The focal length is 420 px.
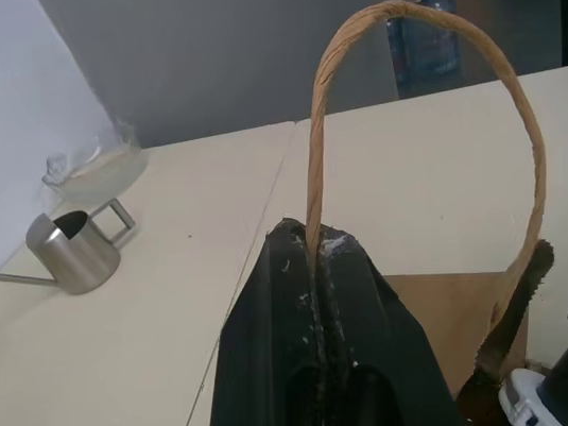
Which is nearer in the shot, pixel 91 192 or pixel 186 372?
pixel 186 372

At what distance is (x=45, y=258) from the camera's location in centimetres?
44.6

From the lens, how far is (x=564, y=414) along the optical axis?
0.414 ft

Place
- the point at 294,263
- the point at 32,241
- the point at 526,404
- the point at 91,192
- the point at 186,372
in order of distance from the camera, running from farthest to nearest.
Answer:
the point at 91,192 > the point at 32,241 > the point at 186,372 > the point at 526,404 > the point at 294,263

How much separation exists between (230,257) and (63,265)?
18.7cm

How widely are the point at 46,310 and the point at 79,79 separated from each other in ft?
1.584

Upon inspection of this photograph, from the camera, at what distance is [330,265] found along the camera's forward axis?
7.3 centimetres

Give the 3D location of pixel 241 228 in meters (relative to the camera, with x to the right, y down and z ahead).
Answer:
(-0.049, 0.018, 0.479)

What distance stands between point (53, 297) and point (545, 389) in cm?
51.2

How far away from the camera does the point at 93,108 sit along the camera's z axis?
31.27 inches

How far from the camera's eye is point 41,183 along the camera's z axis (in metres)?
0.676

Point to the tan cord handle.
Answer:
[424,14]

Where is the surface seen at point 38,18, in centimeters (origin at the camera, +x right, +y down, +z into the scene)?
(-43.2, -34.3, 70.2)

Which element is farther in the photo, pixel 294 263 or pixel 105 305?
pixel 105 305

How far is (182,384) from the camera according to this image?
33.9cm

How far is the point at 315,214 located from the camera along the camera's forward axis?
8.5cm

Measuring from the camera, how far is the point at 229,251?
1.487ft

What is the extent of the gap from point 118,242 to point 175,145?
0.260m
